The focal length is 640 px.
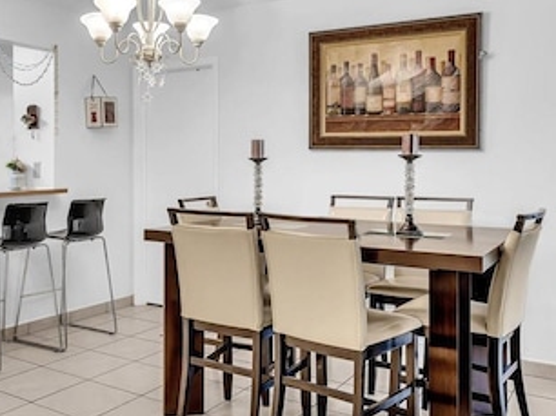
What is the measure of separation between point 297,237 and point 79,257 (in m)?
3.01

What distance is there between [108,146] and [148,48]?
7.71 ft

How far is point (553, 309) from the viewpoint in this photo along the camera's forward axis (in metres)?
3.92

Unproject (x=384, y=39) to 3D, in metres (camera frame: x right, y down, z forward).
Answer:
(0.68, -1.11, 4.26)

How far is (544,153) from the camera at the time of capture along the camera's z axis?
12.8 ft

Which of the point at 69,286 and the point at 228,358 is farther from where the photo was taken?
the point at 69,286

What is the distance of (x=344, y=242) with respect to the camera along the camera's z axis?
91.8 inches

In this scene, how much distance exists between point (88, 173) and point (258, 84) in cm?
153

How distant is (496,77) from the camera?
3998mm

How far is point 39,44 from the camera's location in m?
4.52

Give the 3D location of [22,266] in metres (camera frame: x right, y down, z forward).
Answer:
(-1.85, 0.42, 4.45)

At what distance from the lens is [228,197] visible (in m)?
4.92

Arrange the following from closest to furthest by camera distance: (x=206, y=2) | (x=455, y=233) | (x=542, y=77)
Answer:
1. (x=455, y=233)
2. (x=542, y=77)
3. (x=206, y=2)

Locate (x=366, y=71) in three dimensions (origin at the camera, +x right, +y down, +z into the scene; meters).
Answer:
(0.57, -0.91, 4.33)

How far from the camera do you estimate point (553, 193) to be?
3899 millimetres

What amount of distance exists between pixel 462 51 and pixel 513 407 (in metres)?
2.07

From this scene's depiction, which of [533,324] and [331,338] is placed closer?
[331,338]

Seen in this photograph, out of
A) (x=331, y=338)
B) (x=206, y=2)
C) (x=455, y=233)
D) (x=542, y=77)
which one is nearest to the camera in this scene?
(x=331, y=338)

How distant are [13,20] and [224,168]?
1862mm

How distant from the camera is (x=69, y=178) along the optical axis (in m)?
4.82

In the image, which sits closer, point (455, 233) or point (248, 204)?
point (455, 233)

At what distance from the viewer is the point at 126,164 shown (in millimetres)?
5334

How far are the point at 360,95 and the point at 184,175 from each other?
1624mm
